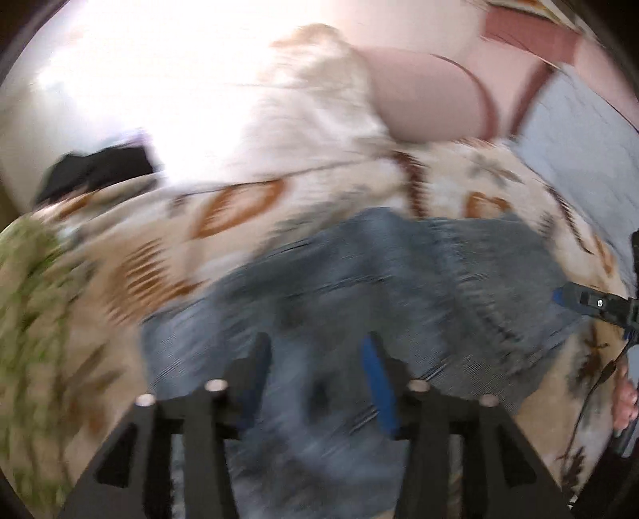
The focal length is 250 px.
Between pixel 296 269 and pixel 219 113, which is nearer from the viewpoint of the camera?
pixel 296 269

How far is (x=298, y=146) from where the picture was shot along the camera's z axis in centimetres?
33.1

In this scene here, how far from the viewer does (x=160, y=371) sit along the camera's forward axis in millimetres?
148

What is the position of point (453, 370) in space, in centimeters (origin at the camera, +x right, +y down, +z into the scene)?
(10.3, 7.2, 15.1)

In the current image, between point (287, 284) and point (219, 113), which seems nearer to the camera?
point (287, 284)

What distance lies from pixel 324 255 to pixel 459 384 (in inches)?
5.98

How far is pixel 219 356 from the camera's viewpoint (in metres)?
0.149

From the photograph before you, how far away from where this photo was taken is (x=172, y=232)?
0.298m

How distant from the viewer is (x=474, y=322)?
0.573ft

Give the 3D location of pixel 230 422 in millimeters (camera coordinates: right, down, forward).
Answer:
(-25, 45, 61)

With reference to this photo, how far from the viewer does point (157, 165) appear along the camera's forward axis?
34.8cm

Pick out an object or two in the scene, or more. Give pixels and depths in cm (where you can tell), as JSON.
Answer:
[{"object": "green patterned cloth", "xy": [28, 319]}, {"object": "leaf-print bedspread", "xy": [239, 208], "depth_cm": 31.9}]

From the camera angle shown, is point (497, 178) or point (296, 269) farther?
point (497, 178)

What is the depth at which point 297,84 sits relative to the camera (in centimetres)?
28.9

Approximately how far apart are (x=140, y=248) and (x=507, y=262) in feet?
1.531

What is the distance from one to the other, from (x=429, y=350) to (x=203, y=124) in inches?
15.63

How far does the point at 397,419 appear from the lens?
62 mm

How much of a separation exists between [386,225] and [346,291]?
0.082m
